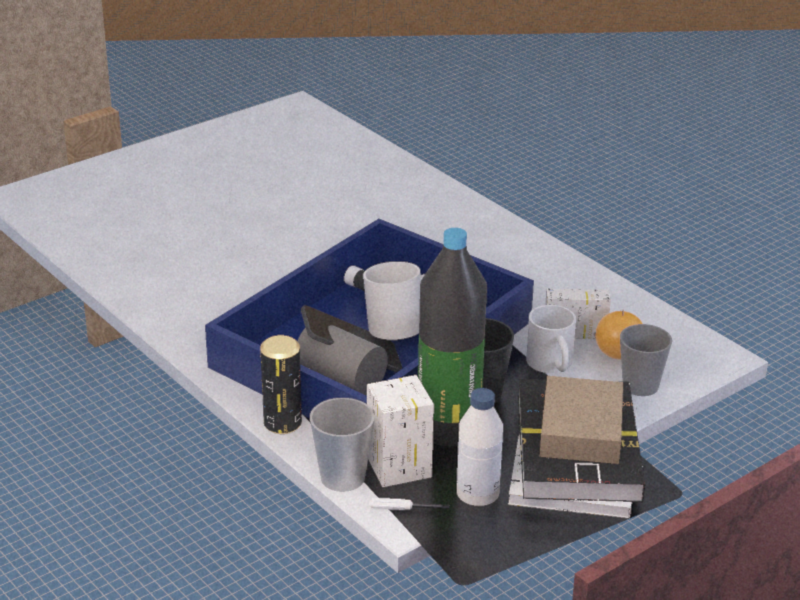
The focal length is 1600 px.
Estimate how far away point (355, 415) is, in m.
2.11
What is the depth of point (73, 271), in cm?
256.2
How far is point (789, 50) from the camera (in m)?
5.66
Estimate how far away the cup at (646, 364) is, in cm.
229.9
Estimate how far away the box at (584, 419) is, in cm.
209.2
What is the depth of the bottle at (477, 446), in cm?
205.7
